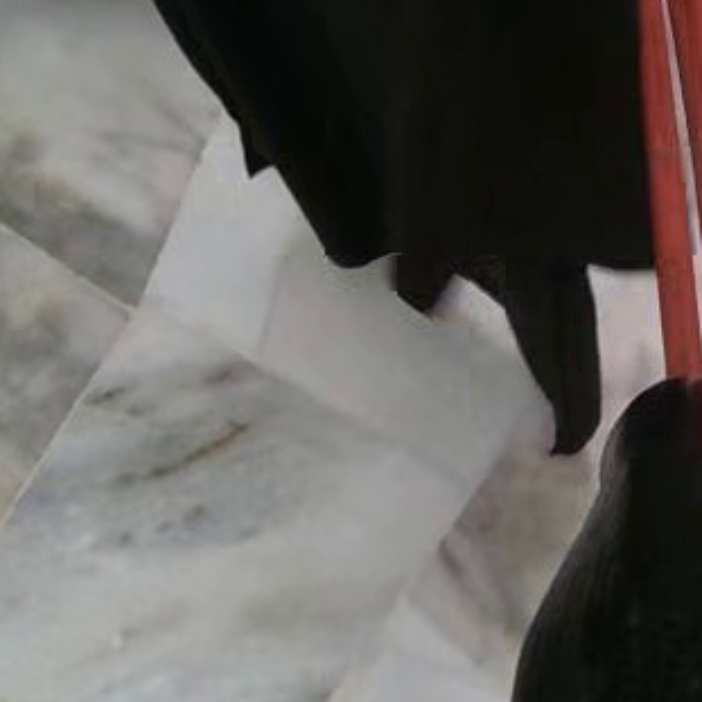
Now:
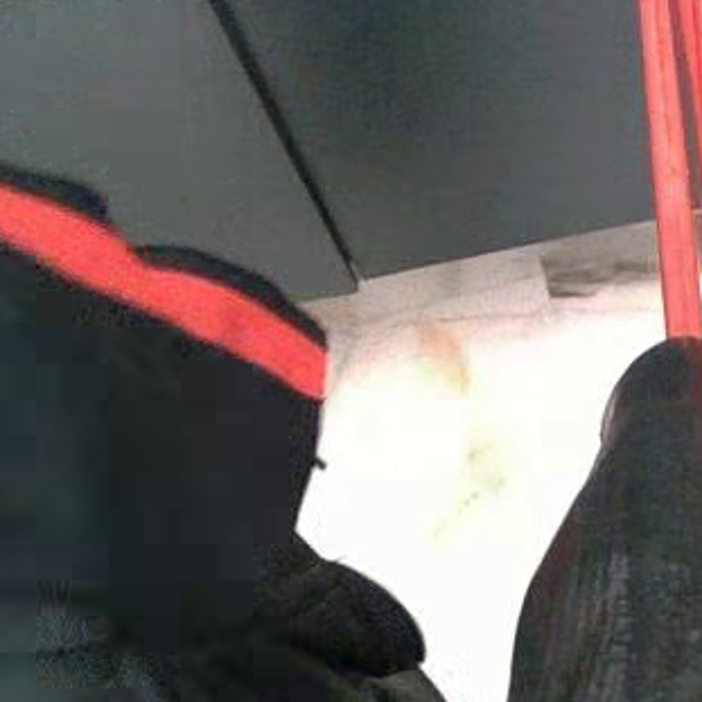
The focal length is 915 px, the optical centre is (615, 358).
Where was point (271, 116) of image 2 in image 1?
out of view
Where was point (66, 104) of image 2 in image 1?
out of view
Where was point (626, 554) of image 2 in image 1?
on the gripper
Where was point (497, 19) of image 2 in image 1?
out of view
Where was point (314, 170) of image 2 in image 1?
out of view
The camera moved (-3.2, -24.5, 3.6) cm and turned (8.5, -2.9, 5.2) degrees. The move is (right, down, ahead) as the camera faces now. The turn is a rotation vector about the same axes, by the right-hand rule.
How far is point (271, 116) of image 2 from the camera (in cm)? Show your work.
Same point in image 1: out of view, so can't triangulate
Depth by eye ≈ 63.5 cm
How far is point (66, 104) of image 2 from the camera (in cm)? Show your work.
Same point in image 1: out of view, so can't triangulate
Depth by eye ≈ 58.8 cm
